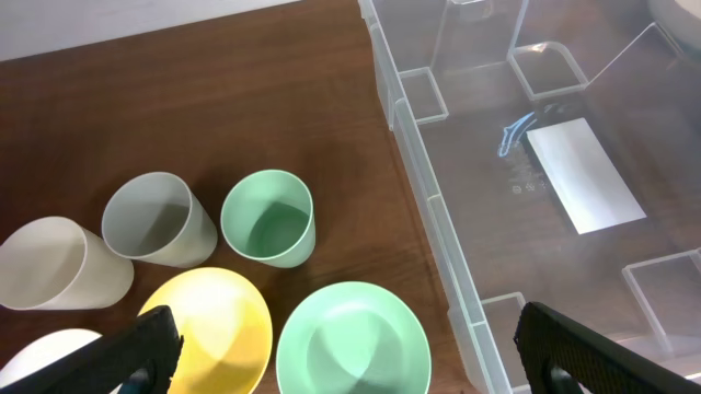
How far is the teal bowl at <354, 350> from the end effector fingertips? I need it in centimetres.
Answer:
Approx. 24.7 centimetres.
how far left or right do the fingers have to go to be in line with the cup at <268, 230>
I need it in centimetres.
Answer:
8.5 centimetres left.
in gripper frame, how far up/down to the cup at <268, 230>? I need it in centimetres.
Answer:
11.9 centimetres down.
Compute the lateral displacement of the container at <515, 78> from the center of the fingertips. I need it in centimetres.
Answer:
19.9 centimetres right.
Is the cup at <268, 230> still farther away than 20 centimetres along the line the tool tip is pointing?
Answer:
Yes.
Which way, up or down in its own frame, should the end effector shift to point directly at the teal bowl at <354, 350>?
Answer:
Down.
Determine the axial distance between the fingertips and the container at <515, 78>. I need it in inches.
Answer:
Approx. 15.0 inches.
